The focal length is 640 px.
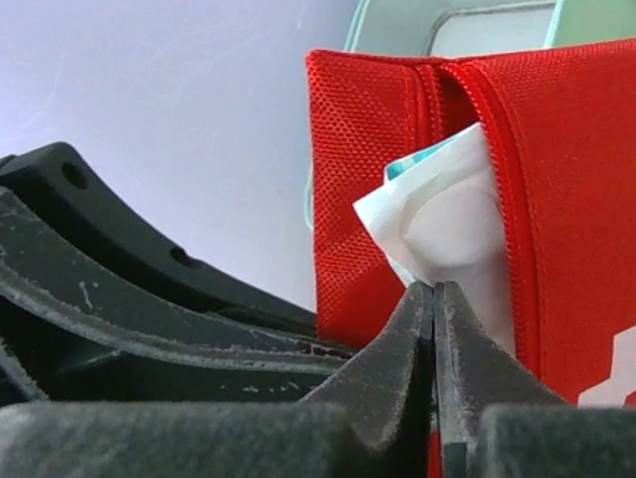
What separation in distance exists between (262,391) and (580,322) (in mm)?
77

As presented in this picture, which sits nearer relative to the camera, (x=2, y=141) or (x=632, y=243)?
(x=632, y=243)

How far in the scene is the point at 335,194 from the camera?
5.68 inches

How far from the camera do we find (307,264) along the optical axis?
0.64 m

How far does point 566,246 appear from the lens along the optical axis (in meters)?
0.14

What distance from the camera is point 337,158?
0.14m

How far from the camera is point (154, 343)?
0.467ft

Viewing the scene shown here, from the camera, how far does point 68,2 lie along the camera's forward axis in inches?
20.12

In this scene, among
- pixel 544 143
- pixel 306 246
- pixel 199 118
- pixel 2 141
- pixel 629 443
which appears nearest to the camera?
pixel 629 443

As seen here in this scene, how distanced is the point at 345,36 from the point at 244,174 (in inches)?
6.16

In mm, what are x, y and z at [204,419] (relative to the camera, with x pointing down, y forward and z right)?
(10, 36, -6)

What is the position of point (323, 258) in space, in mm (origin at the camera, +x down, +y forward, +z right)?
(4, 153, 2)

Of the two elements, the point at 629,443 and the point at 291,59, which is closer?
the point at 629,443

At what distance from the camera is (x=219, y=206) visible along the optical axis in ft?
1.95

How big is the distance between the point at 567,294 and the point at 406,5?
45.0 cm

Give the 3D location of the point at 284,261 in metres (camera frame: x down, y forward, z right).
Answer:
(0.021, 0.631, -0.030)

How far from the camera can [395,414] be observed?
0.07m

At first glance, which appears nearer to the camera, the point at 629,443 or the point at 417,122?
the point at 629,443

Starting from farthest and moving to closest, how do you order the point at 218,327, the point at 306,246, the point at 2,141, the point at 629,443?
the point at 306,246
the point at 2,141
the point at 218,327
the point at 629,443

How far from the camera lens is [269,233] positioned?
2.030ft

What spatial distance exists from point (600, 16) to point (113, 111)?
379mm

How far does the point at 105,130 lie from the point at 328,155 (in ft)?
1.46
